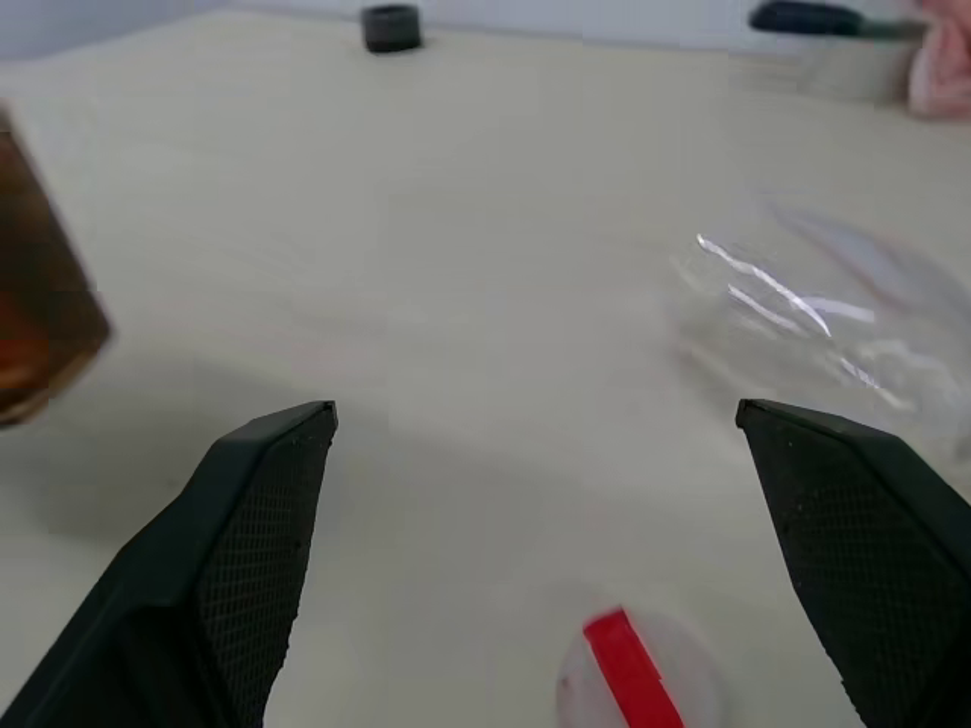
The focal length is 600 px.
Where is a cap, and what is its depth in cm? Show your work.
Position in the image: (639, 674)
Edge pixels: (562, 667), (715, 667)
Apparent span = 715 - 562 = 153 px
Real span ≈ 3.3 cm
Distance from the camera = focal length × real span / apparent span = 600 × 3.3 / 153 = 12.9 cm
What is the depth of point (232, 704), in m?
0.063
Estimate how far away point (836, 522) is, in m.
0.076
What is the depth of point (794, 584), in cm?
8.6
